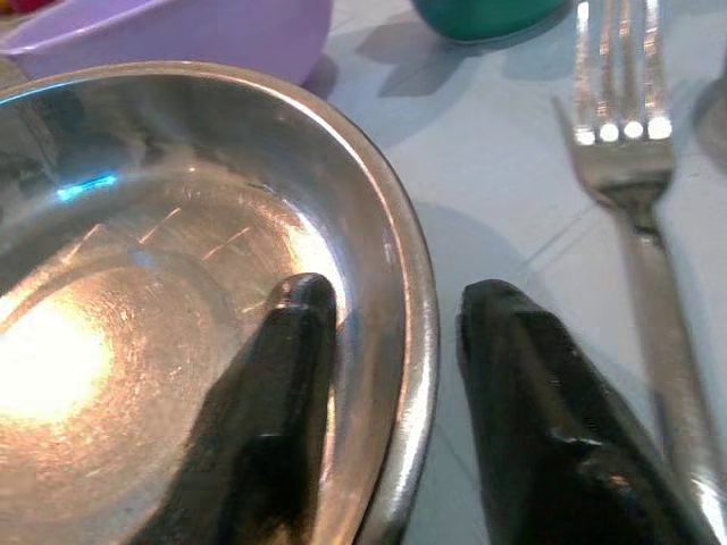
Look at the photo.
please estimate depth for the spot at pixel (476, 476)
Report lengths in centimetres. 8.6
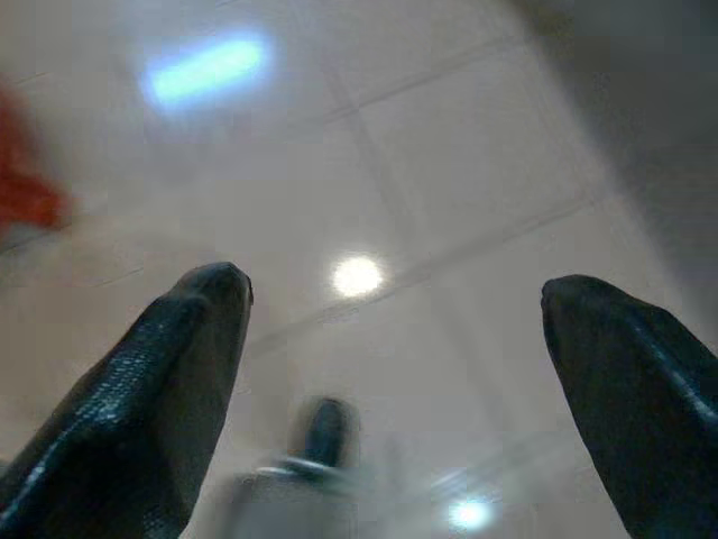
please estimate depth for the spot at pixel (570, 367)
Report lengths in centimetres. 9.0
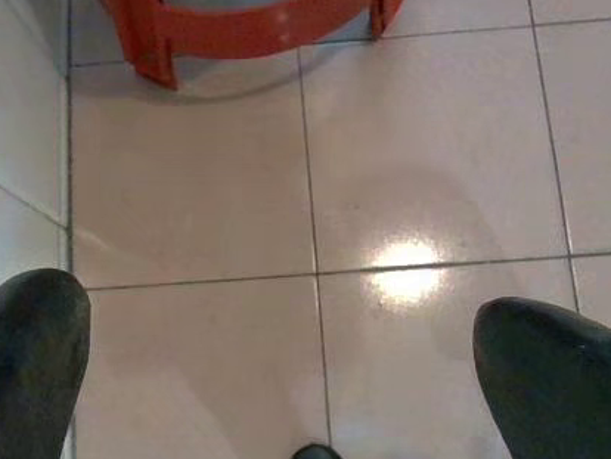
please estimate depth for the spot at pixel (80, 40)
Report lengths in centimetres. 76.6
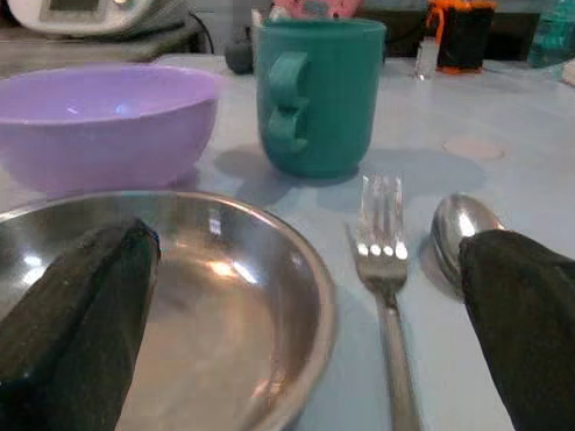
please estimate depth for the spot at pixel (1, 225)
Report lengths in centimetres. 19.1
